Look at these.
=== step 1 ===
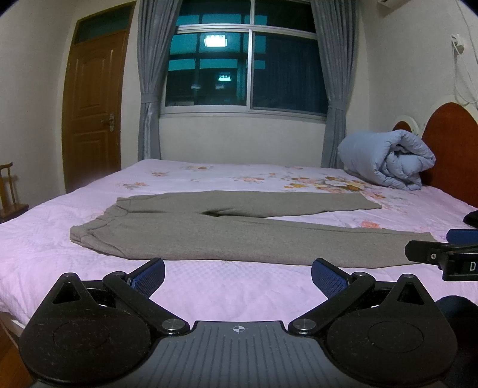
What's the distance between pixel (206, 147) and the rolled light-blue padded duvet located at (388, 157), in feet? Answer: approx 4.9 ft
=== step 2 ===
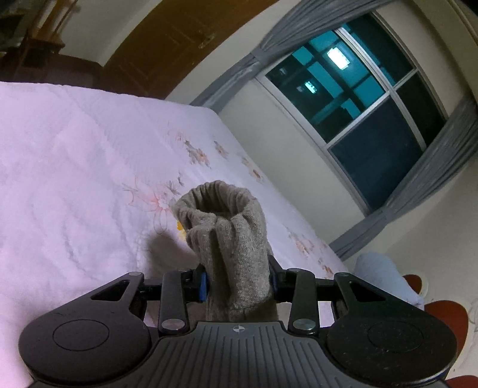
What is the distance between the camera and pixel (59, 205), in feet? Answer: The camera is 0.6 ft from pixel (59, 205).
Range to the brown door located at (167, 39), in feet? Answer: 4.8 ft.
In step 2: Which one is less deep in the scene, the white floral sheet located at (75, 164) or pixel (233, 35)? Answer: The white floral sheet located at (75, 164) is closest.
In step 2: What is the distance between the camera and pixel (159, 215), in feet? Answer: Looks like 1.1 ft.
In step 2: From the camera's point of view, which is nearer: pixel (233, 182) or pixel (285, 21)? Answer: That would be pixel (233, 182).
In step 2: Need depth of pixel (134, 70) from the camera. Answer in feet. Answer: Somewhere near 5.2 ft.
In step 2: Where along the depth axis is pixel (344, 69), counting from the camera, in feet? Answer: 4.9 ft, roughly.
